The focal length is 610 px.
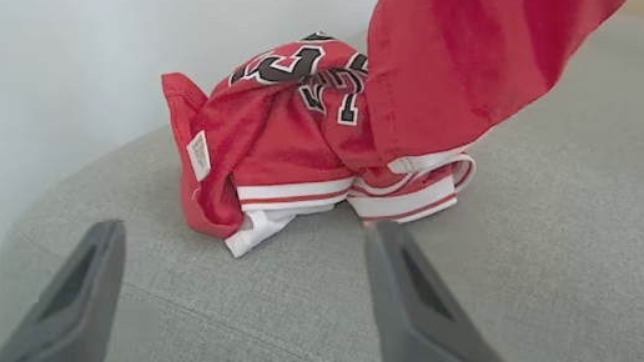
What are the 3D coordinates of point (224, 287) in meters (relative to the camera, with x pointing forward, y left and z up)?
(0.379, 0.062, -0.068)

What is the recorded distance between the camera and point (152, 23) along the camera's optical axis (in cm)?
73.5

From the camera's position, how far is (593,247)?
1.394ft

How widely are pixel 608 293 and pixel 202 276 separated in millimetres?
250

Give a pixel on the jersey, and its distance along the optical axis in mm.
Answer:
(271, 141), 402 mm

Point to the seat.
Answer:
[563,343]

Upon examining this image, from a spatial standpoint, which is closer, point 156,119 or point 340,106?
point 340,106

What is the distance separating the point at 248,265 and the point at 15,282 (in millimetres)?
187

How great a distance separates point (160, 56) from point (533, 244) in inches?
20.62

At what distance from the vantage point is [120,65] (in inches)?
27.57

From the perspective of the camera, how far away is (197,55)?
0.832m

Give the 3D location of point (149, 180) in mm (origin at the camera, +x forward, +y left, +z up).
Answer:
(471, 137, 1)

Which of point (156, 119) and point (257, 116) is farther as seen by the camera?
point (156, 119)

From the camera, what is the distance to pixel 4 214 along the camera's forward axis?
1.923ft

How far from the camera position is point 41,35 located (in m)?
0.589

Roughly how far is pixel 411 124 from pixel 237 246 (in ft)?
0.455

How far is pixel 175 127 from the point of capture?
0.398 meters

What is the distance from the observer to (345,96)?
402 millimetres

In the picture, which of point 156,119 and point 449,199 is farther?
point 156,119
